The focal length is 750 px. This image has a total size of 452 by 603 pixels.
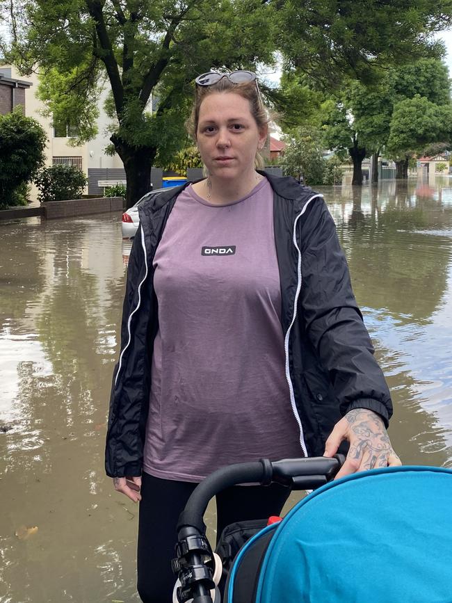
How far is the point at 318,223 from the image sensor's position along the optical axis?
221cm

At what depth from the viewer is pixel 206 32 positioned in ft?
61.1

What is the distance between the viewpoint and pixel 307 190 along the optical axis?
229 centimetres

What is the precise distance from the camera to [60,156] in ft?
146

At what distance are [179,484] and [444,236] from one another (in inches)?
665

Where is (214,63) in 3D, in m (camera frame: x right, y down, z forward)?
(-0.30, -6.21, 19.62)

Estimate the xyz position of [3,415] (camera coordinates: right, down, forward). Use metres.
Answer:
(-1.65, 0.84, 5.57)

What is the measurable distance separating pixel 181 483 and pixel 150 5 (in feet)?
61.2

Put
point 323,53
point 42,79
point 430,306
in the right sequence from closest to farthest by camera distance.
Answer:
point 430,306
point 323,53
point 42,79

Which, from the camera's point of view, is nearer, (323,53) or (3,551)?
(3,551)

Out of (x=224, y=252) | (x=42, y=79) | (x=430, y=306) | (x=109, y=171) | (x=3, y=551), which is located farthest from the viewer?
(x=109, y=171)

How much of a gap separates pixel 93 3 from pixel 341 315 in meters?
19.9

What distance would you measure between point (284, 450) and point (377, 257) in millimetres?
12509

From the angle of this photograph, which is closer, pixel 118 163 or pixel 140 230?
pixel 140 230

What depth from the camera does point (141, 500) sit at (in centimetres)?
234

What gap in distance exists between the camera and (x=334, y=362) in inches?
77.6

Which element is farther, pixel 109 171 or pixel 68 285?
pixel 109 171

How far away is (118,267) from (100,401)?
7524mm

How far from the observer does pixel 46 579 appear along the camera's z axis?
3418 mm

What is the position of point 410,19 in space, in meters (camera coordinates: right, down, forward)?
(4.98, -7.60, 20.28)

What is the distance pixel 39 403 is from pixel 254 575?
4620mm

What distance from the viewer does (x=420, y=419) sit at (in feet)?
18.1

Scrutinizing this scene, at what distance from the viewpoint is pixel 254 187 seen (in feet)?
7.75
